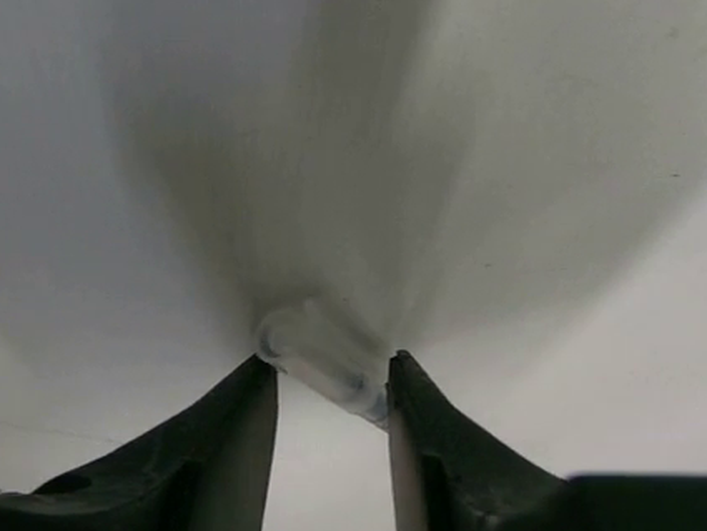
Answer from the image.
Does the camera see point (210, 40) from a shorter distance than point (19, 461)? Yes.
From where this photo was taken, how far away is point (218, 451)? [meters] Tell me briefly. Depth: 0.091 metres.
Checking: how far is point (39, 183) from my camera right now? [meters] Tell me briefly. Roughly 0.091 metres.
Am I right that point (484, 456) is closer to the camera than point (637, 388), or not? Yes.
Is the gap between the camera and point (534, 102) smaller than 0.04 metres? No.
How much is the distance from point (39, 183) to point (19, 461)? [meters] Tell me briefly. Straight line: 0.136 metres.
